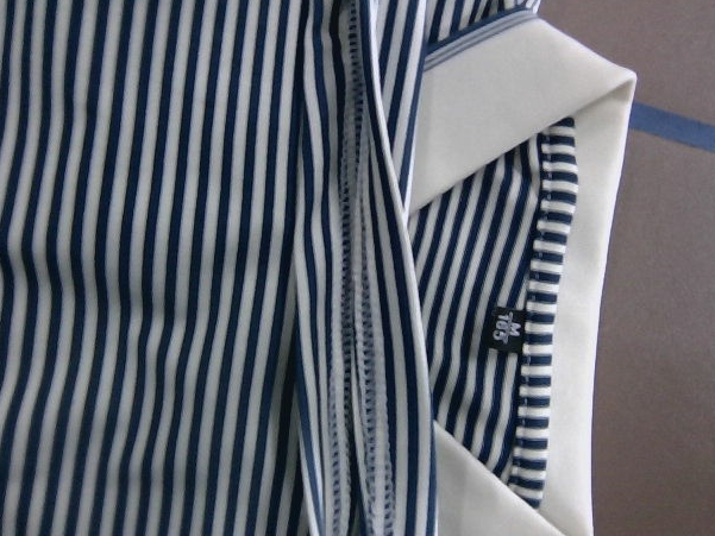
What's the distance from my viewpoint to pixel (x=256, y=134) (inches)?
Approximately 6.3 inches

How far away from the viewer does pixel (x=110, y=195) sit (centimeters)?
Approximately 15.2 centimeters

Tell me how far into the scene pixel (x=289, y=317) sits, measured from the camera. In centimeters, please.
Approximately 16.1 centimeters

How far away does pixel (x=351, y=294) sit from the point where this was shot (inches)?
Approximately 6.3 inches

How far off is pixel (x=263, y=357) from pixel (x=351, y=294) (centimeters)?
Approximately 3.1 centimeters

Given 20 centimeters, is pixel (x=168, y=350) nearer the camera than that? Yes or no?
Yes

